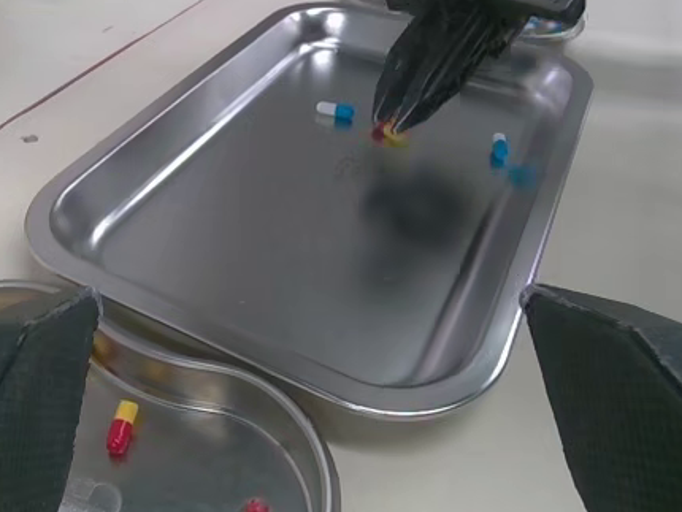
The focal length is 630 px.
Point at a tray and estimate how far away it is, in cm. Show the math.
Position in the image: (349, 265)
Edge pixels: (126, 125), (538, 259)
Apparent size = √((538 − 126)² + (259 − 125)²) = 433 px
Real size ≈ 20.8 cm
Distance from the camera = focal length × real size ÷ apparent size = 630 × 20.8 ÷ 433 = 30.3 cm
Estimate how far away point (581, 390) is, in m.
0.084
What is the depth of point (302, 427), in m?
0.199
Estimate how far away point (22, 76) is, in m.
0.404
